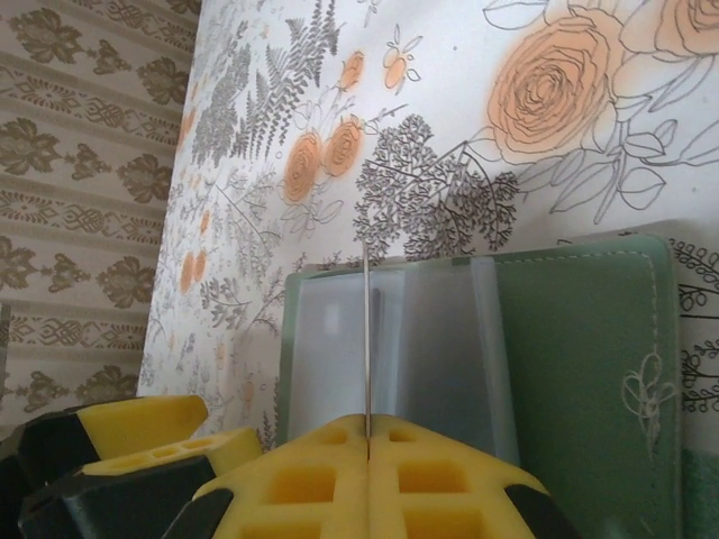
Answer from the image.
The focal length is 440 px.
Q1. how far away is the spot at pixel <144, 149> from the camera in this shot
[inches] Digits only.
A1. 23.2

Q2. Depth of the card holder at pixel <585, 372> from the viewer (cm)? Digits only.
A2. 9.5

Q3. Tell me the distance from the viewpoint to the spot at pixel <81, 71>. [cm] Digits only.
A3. 54.7

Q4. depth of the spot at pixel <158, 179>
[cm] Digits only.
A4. 59.8

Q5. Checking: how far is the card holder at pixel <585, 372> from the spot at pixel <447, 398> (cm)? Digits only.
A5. 3.7

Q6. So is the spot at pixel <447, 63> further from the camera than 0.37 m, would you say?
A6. No

